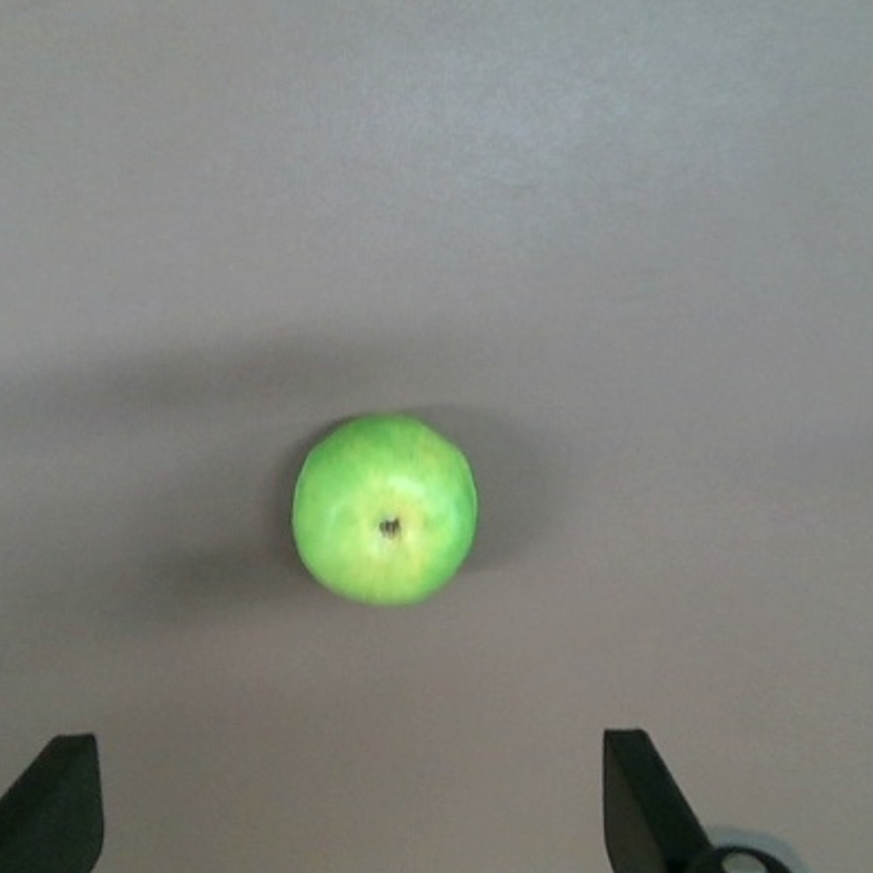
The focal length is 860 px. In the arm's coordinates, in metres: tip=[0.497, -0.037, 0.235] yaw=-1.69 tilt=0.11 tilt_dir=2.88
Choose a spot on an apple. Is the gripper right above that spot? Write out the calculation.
Apple: at (386, 490)
Where the gripper would land: (384, 487)
Gap right in the image: about 0.000 m
Gap up in the image: about -0.001 m
Image right, in the arm's axes = (cos(yaw), sin(yaw)) = (cos(-1.69), sin(-1.69)) = (-0.119, -0.993)
Image up, in the arm's axes = (-sin(yaw), cos(yaw)) = (0.993, -0.119)
Move = gap right * image right + gap up * image up = 0.000 * (-0.119, -0.993) + (-0.001) * (0.993, -0.119) = (-0.001, 0.000) m
Goal = tip + move = (0.497, -0.037) + (-0.001, 0.000) = (0.496, -0.037) m
Distance to move = sqrt((-0.001)^2 + 0.000^2) = 0.001 m
Lined up (within 0.02 m)? 0.001 < 0.02, so yes
